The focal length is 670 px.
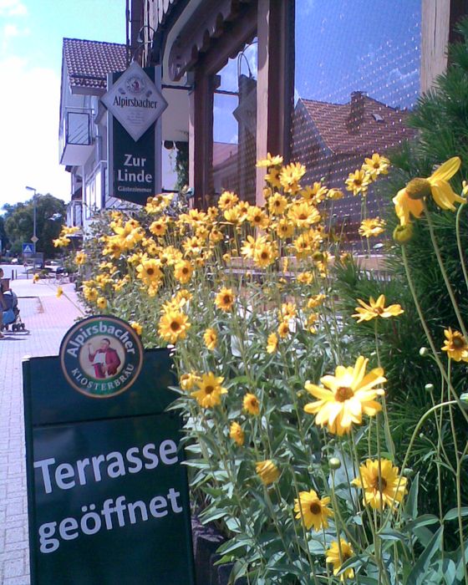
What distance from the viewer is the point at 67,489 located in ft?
8.06

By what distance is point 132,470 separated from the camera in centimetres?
255

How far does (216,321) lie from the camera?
107 inches

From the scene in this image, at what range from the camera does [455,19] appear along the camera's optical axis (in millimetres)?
2830

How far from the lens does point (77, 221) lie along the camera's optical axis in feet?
99.7

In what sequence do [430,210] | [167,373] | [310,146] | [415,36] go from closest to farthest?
1. [430,210]
2. [167,373]
3. [415,36]
4. [310,146]

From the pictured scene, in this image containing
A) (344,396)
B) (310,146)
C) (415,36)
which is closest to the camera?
(344,396)

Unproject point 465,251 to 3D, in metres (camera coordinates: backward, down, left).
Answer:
(-1.78, -0.11, -0.62)

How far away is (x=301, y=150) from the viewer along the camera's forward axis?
4.96 meters

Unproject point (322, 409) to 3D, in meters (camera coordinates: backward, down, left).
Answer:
(-1.09, 0.19, -0.14)

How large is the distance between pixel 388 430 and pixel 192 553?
1430mm

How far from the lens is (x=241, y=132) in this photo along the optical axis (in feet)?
20.5

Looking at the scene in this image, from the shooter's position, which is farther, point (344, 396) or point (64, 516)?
point (64, 516)

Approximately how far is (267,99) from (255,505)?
370 cm

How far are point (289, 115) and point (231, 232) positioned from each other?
1.11 m

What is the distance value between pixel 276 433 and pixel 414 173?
1045 millimetres

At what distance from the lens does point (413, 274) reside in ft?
6.14

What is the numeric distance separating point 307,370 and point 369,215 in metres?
1.58

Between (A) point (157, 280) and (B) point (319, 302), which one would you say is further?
(A) point (157, 280)

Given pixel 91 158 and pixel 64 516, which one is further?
pixel 91 158

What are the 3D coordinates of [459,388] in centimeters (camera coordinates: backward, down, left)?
(-179, 26, -60)

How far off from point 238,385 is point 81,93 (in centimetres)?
2620

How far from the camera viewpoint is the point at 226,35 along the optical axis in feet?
20.4
